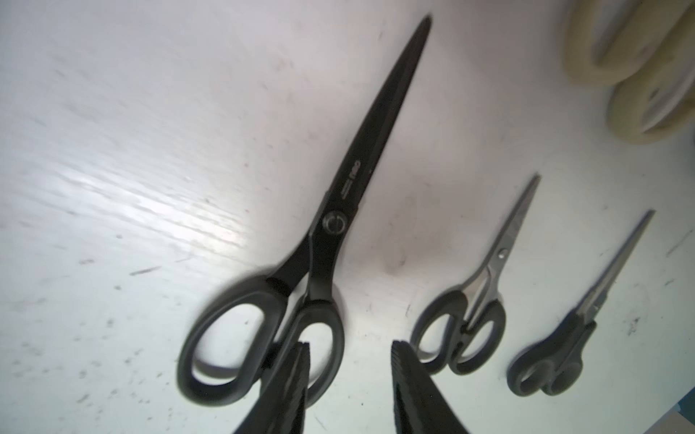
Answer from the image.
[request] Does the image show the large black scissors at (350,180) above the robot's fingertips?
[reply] Yes.
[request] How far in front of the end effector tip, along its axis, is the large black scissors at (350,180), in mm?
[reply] About 26 mm along the axis.
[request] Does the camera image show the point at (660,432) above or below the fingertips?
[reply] The point at (660,432) appears below the fingertips in the camera image.
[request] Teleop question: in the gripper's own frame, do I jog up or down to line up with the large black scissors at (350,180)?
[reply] It's up in the gripper's frame.
